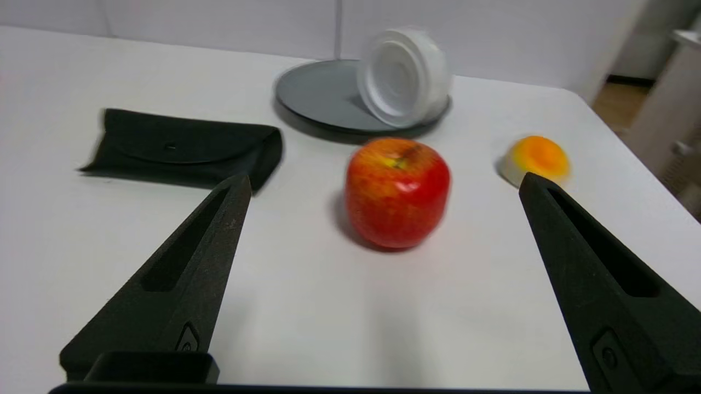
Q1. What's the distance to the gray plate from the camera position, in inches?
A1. Looks like 19.3 inches.

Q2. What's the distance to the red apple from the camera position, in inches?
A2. Looks like 9.3 inches.

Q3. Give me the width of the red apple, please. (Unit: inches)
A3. Something like 2.8 inches.

